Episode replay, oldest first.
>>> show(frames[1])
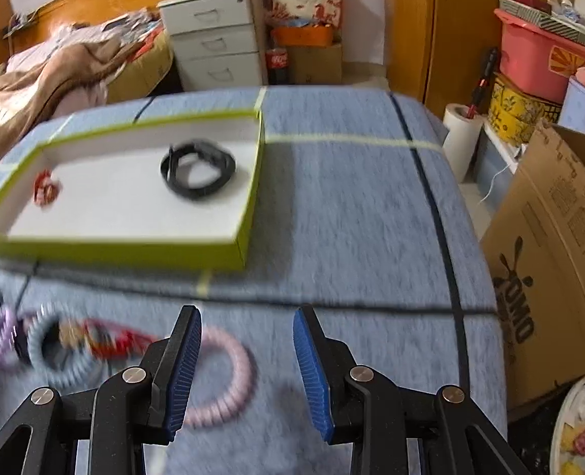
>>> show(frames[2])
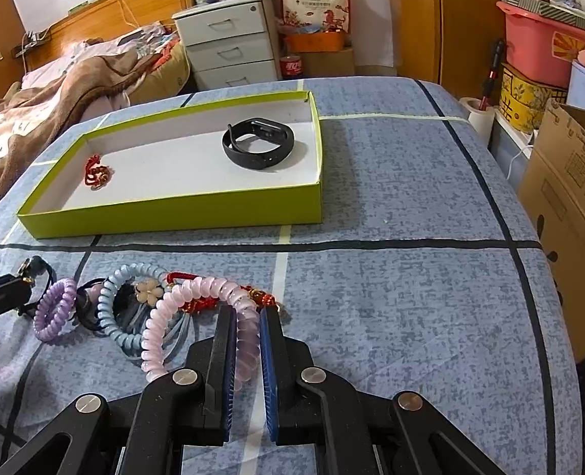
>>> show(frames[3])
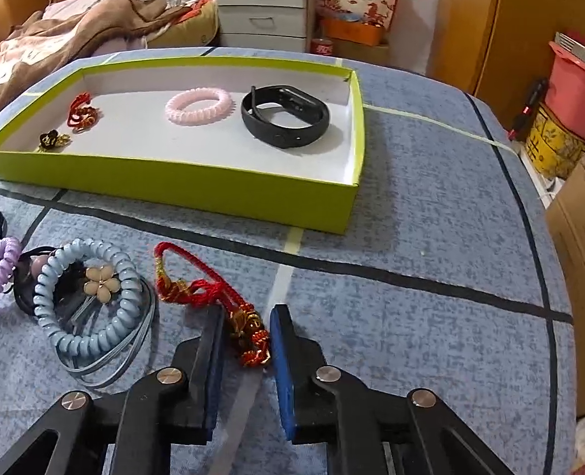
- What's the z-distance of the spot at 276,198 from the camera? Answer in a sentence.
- The camera is 5.6 inches from the spot at 276,198.
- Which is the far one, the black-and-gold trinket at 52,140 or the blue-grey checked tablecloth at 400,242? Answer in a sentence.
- The black-and-gold trinket lies farther out.
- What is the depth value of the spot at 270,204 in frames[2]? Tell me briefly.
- Roughly 7.6 inches from the viewpoint.
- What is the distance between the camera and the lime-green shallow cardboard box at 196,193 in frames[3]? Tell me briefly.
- Close to 5.9 inches.
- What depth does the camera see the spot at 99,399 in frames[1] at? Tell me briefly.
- Roughly 2.3 inches.
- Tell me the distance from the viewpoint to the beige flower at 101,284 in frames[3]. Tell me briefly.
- 4.6 inches.
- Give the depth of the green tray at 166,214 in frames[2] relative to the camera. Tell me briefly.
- Around 7.9 inches.
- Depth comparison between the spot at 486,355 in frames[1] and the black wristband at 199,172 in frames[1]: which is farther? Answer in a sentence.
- The black wristband at 199,172 in frames[1] is deeper.
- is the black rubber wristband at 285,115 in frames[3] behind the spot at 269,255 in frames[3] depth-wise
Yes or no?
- Yes.
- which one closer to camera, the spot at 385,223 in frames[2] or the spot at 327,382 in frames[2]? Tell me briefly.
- Looks like the spot at 327,382 in frames[2].
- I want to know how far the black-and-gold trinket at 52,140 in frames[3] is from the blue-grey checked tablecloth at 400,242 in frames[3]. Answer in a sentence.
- They're about 10.1 inches apart.
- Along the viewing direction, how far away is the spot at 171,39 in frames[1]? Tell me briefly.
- Depth: 42.6 inches.
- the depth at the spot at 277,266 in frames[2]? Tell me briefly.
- Around 7.3 inches.
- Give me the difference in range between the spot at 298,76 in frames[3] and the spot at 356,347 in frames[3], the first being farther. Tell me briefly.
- 4.5 inches, approximately.
